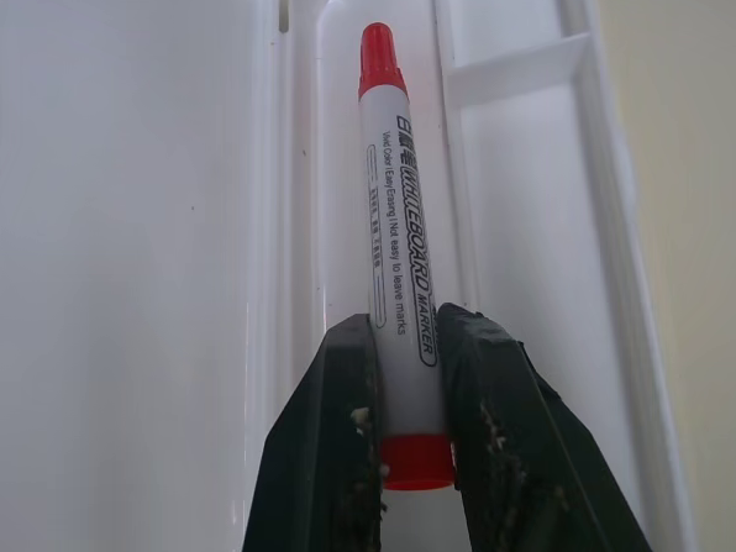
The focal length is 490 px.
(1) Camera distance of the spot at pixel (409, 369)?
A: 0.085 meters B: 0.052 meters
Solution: A: 0.085 meters
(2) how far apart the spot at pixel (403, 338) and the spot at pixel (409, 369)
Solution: 0.006 meters
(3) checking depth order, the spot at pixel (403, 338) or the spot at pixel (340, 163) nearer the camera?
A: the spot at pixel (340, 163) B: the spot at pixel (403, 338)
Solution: B: the spot at pixel (403, 338)
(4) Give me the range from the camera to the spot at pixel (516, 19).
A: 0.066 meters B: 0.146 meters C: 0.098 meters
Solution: B: 0.146 meters
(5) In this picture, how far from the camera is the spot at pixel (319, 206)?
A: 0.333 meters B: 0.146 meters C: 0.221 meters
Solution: B: 0.146 meters
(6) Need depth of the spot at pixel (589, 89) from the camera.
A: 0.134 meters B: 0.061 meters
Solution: A: 0.134 meters
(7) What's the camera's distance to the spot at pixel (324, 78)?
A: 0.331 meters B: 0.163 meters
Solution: B: 0.163 meters
